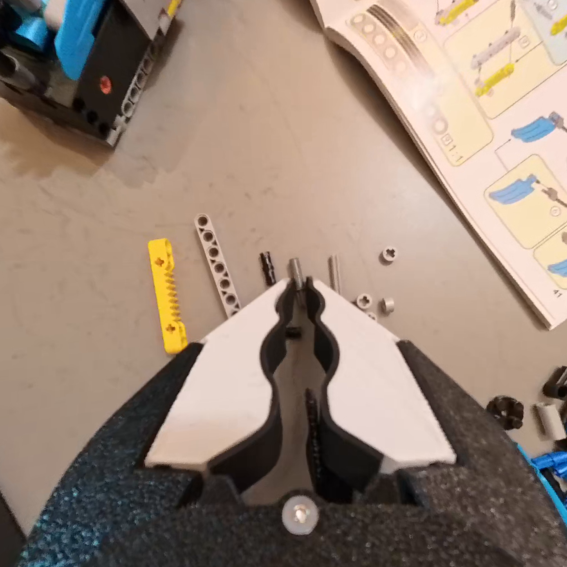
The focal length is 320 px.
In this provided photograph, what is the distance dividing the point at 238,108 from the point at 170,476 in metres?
0.168

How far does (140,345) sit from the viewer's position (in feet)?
0.522

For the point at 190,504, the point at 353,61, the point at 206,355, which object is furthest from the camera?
the point at 353,61

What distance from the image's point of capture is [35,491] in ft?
0.500

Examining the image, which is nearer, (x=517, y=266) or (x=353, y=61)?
(x=517, y=266)

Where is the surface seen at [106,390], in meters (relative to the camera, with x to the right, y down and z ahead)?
(-0.086, 0.054, 0.157)

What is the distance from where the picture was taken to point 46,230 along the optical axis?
0.171 m

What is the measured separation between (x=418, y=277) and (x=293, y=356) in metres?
0.073

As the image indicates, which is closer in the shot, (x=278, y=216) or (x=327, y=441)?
(x=327, y=441)

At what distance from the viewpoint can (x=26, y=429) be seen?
0.157m

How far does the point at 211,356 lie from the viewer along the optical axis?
89 mm

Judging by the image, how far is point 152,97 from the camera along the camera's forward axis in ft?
0.578

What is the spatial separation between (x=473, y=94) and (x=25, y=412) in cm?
26.5

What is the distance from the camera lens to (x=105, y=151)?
174mm

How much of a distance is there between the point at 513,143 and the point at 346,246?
94 millimetres

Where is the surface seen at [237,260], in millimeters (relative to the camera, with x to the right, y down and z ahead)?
(-22, -10, 161)

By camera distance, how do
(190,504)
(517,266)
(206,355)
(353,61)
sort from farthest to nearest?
(353,61) > (517,266) > (206,355) > (190,504)

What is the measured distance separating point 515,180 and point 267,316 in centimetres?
14.1

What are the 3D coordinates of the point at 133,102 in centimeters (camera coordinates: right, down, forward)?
(-7.4, -8.9, 17.5)

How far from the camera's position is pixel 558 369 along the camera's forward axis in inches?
5.47

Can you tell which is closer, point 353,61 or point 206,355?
point 206,355

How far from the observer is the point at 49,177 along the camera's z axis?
0.572ft

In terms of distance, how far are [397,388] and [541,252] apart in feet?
0.417
